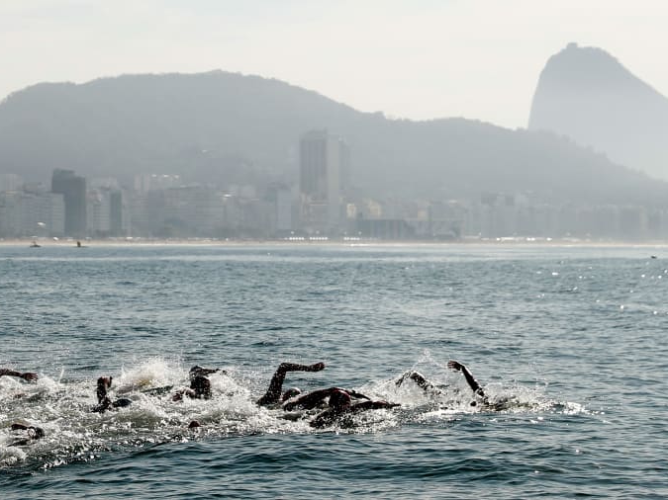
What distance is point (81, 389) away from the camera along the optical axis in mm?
34664

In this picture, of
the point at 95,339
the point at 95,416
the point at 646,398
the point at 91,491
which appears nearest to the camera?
the point at 91,491

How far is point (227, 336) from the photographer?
59.0 m

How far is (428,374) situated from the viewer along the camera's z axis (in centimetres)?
4348

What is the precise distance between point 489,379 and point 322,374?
6.62 meters

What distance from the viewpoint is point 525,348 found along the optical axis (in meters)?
53.8

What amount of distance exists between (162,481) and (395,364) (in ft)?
78.8

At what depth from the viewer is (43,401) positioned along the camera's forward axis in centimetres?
3231

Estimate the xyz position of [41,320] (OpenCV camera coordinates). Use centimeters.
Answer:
(-1929, 467, 6783)

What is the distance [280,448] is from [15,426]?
7002 millimetres

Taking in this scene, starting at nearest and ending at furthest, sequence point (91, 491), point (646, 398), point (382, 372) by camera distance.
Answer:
point (91, 491) → point (646, 398) → point (382, 372)

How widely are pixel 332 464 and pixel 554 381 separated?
18.0m

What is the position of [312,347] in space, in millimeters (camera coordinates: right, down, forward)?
(-1120, 5002, 53515)

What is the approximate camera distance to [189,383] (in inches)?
1377

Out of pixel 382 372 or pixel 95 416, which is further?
pixel 382 372

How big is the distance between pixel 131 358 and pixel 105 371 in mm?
4981

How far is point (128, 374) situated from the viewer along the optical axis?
36357 millimetres

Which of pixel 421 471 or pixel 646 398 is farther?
pixel 646 398

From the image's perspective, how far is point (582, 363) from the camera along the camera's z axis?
154 feet

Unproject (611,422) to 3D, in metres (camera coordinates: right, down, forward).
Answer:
(8.22, 5.13, 31.46)

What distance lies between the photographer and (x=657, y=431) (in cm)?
3020

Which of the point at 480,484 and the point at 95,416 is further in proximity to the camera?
the point at 95,416

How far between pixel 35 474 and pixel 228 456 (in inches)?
190
